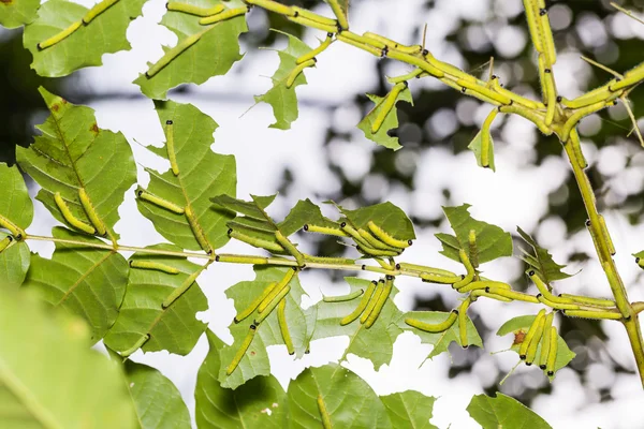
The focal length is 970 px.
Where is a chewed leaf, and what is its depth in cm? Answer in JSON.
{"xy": [279, 85], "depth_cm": 43.5}
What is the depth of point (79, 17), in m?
0.418
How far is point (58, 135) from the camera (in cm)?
40.9
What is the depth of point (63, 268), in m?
0.425
